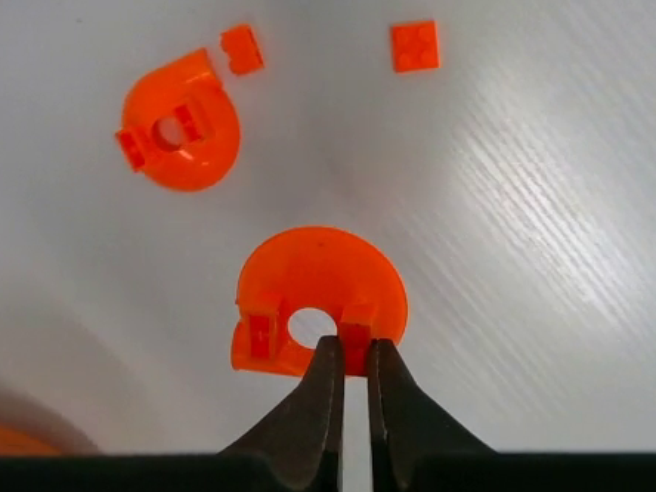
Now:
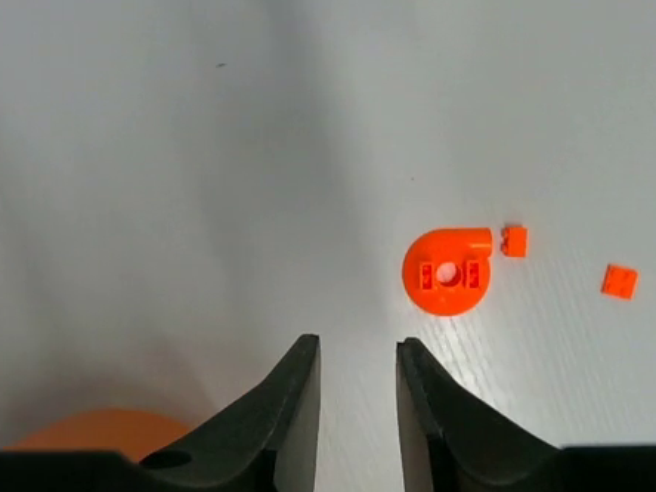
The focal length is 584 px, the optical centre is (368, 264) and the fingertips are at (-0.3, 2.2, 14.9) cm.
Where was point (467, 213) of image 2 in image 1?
[171, 39]
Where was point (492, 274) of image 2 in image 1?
[237, 107]
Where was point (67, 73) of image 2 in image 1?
out of view
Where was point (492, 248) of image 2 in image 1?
[218, 74]
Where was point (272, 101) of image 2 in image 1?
out of view
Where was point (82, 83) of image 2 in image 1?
out of view
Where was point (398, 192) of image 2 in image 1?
[68, 49]
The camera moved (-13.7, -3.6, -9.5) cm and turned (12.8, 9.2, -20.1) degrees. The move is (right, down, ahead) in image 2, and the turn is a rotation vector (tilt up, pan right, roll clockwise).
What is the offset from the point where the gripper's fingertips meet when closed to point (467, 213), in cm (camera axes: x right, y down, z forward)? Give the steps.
Same point in image 1: (171, 39)
Lens distortion: small
Corrected for the turn = (171, 39) rotated by (-12.8, -9.2, 20.1) degrees = (148, 101)
Disparity in x = 148 - 467 = -319 px
Pixels from centre = 148 - 368 = -220 px
Depth = (focal length × move right - pixels from centre × move ahead) / disparity = (584 × (-13.7) - (-220) × (-9.5)) / (-319) = (-8000.8 - 2090) / (-319) = -10090.8 / (-319) = 31.6 cm
Right of the camera = (x - centre x) × depth / focal length = (467 - 368) × 31.6 / 584 = 5.4 cm
Down from the camera = (y - centre y) × depth / focal length = (213 - 264) × 31.6 / 584 = -2.8 cm
From the fingertips = (right, down, depth) - fingertips = (5.4, -2.8, 31.6) - (-0.3, 2.2, 14.9) = (5.7, -5.0, 16.7) cm
Between the fingers? no
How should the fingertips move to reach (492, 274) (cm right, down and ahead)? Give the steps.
Same point in image 1: (237, 107)
Lens distortion: small
Corrected for the turn = (237, 107) rotated by (-12.8, -9.2, 20.1) degrees = (184, 184)
Disparity in x = 184 - 492 = -308 px
Pixels from centre = 184 - 368 = -184 px
Depth = (focal length × move right - pixels from centre × move ahead) / disparity = (584 × (-13.7) - (-184) × (-9.5)) / (-308) = (-8000.8 - 1748) / (-308) = -9748.8 / (-308) = 31.7 cm
Right of the camera = (x - centre x) × depth / focal length = (492 - 368) × 31.7 / 584 = 6.7 cm
Down from the camera = (y - centre y) × depth / focal length = (274 - 264) × 31.7 / 584 = 0.5 cm
From the fingertips = (right, down, depth) - fingertips = (6.7, 0.5, 31.7) - (-0.3, 2.2, 14.9) = (7.0, -1.7, 16.8) cm
Between the fingers? no
